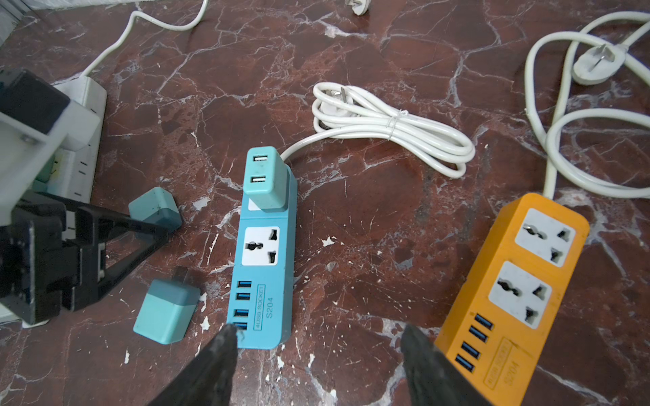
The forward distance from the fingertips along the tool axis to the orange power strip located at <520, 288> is 6.8 cm.
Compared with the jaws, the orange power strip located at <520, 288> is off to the right.
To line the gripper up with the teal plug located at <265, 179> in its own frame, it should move 4.2 cm left and 2.3 cm up.
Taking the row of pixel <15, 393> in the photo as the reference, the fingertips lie above it.
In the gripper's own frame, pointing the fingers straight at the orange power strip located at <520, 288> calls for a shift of 15.4 cm right and 4.3 cm down.
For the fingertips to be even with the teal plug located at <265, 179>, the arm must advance 10.9 cm.
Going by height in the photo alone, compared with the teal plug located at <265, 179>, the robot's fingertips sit lower.
